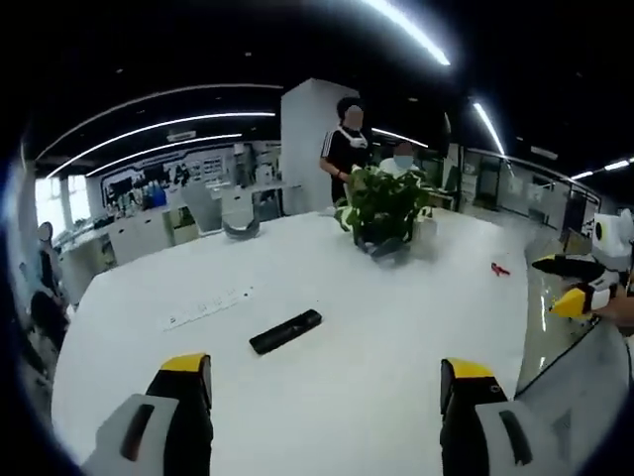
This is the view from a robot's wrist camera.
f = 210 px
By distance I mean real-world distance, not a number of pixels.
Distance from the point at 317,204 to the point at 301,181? About 0.44 m apart.
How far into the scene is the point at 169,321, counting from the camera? The point at 169,321 sits about 0.37 m away.
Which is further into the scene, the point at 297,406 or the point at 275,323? The point at 275,323 is more distant.
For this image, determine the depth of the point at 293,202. The point at 293,202 sits about 2.99 m away.
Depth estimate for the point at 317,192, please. Close to 2.58 m.
